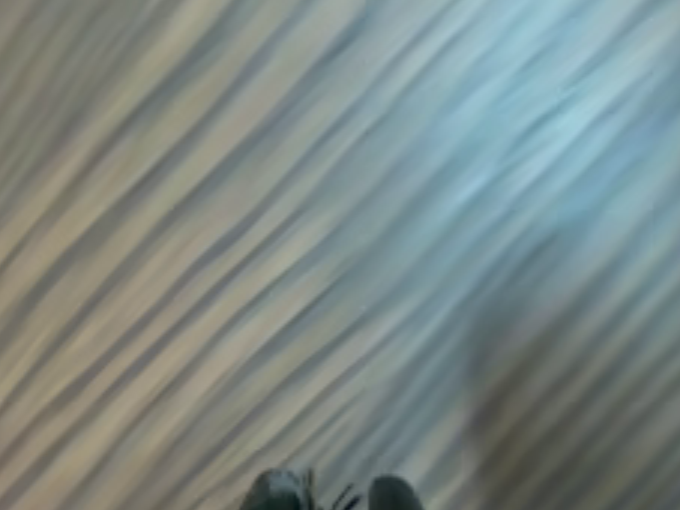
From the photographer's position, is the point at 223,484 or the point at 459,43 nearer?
the point at 459,43

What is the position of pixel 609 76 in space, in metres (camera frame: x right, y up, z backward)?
(0.039, 0.026, -0.137)

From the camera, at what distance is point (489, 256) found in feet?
0.482

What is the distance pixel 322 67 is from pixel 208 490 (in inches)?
2.90

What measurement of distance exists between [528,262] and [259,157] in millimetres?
47

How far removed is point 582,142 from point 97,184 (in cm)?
8.3

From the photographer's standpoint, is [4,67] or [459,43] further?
[4,67]

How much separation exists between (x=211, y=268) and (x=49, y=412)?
0.141 feet

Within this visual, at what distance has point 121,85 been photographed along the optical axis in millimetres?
167

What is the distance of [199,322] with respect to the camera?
166 millimetres

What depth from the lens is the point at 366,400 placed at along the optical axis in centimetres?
15.7

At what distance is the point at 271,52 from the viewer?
156 millimetres

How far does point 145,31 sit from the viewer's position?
0.538 feet

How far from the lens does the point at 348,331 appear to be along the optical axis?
15.6cm

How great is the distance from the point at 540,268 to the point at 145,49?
0.076 m

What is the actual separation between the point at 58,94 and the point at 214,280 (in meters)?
0.044

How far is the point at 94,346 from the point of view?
174 millimetres

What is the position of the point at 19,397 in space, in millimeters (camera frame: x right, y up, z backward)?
(-58, -26, -181)

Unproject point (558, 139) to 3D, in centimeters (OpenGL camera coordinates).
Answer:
(3.2, 1.7, -14.1)

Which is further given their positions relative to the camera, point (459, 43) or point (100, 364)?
point (100, 364)

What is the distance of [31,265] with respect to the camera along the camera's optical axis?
0.177m
